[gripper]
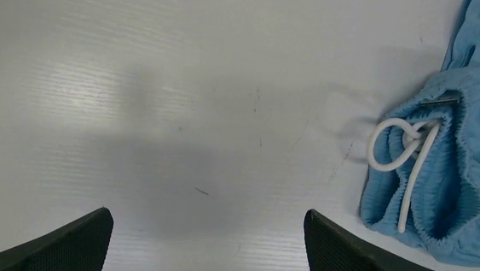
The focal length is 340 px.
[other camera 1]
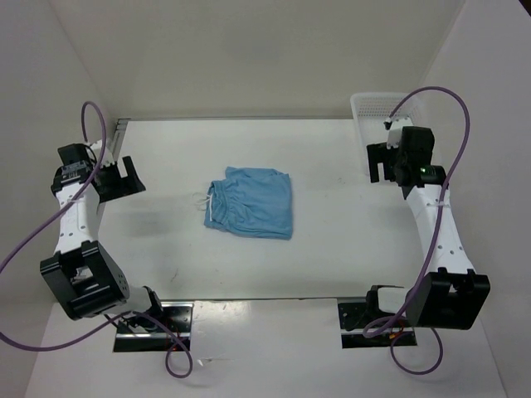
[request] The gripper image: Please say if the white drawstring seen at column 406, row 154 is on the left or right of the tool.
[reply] right
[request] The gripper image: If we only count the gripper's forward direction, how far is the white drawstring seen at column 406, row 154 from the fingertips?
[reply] approx. 122 mm
